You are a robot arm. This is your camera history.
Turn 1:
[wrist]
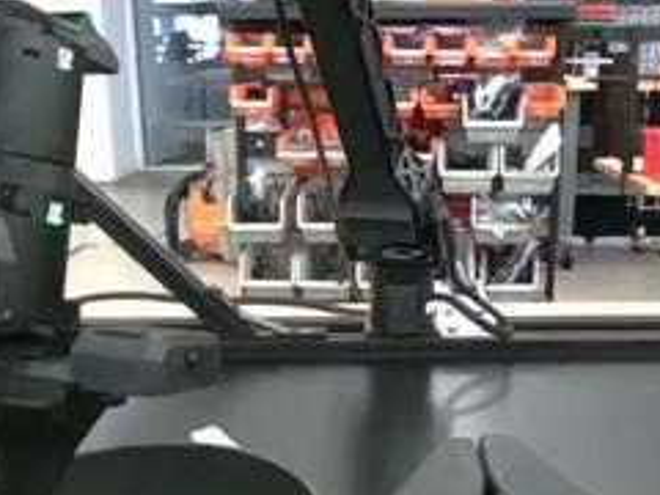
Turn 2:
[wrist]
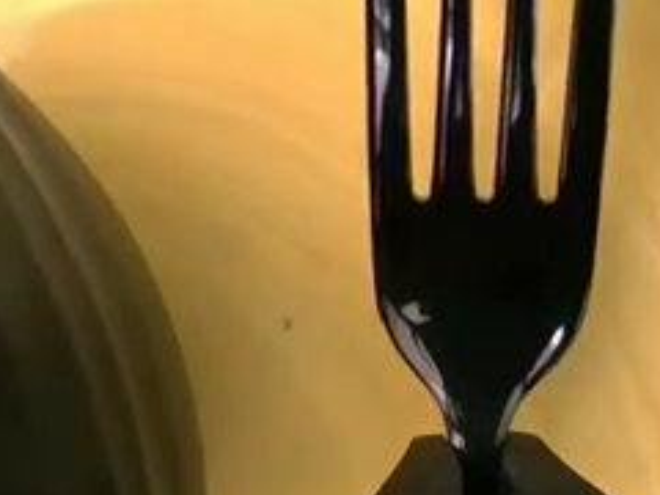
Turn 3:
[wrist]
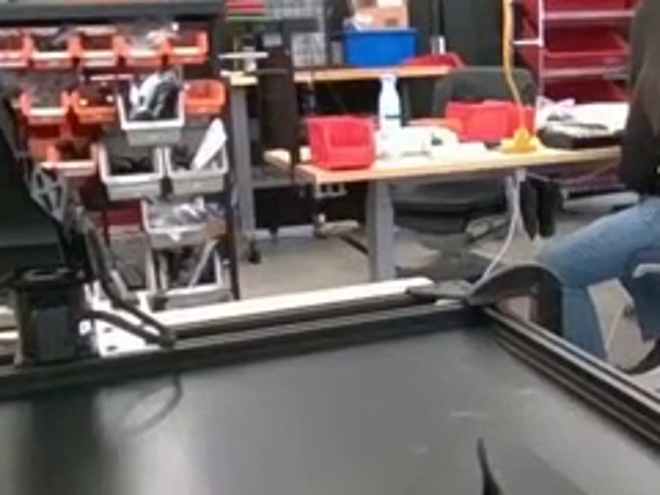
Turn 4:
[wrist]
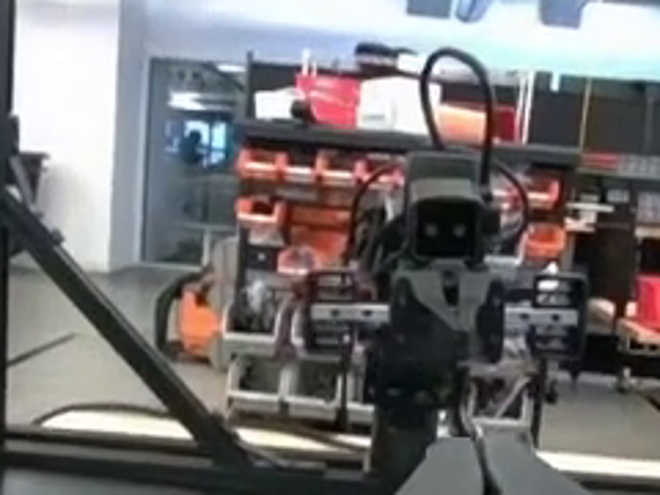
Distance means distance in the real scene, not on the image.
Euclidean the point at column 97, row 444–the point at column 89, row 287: 5.9 inches
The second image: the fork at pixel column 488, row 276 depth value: 3.9 inches
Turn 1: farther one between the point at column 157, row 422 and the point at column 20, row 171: the point at column 157, row 422
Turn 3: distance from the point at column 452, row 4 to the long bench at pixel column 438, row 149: 85.4 inches
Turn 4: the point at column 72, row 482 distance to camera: 29.0 inches
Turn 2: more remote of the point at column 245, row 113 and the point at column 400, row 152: the point at column 245, row 113
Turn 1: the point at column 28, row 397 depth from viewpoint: 12.4 inches
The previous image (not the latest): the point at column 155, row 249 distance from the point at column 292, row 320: 63.1 inches
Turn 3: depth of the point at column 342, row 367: 28.4 inches
